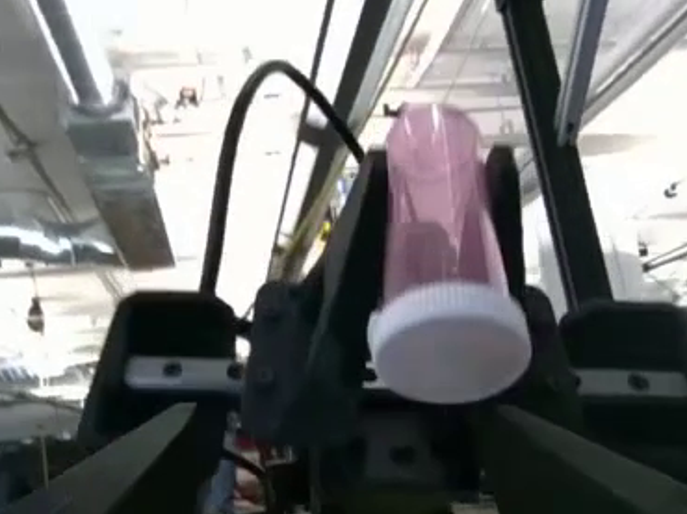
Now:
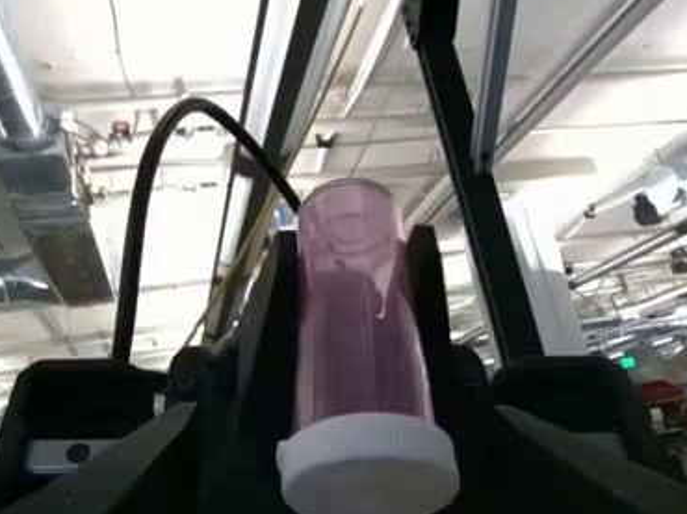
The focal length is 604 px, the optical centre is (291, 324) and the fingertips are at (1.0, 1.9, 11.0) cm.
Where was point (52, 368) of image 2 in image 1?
[147, 299]
